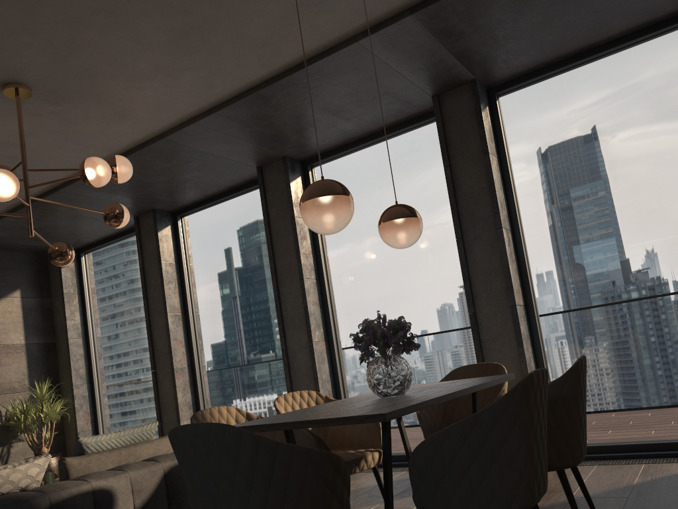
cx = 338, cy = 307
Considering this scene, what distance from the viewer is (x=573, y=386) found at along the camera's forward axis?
242 cm

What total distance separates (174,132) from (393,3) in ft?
6.90

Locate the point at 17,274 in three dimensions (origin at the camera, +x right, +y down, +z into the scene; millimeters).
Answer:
(-4108, -435, 7473)

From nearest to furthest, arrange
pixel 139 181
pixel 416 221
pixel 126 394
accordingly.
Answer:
pixel 416 221 < pixel 139 181 < pixel 126 394

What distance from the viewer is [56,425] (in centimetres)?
755

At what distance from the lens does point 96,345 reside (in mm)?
7693

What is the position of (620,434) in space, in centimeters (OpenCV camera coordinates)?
(206, 92, 428)

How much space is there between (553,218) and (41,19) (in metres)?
3.67

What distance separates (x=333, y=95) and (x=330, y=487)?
3.44 m

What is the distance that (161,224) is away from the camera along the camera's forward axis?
21.9ft

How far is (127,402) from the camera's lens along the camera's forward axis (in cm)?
734

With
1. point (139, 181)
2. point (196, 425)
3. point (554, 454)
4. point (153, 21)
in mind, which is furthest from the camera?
point (139, 181)

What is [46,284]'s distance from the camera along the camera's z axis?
777cm

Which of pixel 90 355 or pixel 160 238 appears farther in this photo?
pixel 90 355

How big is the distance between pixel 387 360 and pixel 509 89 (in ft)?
10.1

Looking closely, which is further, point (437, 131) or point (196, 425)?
point (437, 131)

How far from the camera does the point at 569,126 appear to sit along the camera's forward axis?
448 cm

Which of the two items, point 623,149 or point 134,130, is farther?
point 134,130

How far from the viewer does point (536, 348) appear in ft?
15.0

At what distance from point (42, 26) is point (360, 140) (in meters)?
2.86

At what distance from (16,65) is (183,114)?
1.23 m

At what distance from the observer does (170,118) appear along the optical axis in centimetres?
459

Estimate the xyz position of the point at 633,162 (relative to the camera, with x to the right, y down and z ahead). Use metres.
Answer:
(2.13, -1.05, 4.24)
